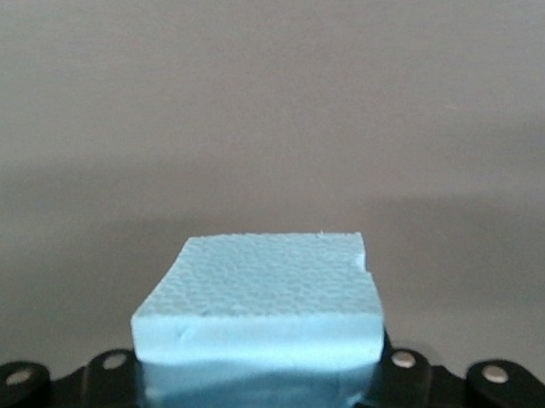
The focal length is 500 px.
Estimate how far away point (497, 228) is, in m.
0.308
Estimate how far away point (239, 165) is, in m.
0.303
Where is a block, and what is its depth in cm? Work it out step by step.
Position in the image: (258, 332)
Endpoints: (134, 343), (382, 343)
Size in pixels = 382 - 134 = 248 px
Physical size ≈ 6.5 cm
Depth = focal length × physical size / size in pixels = 500 × 6.5 / 248 = 13.1 cm
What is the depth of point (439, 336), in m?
0.324
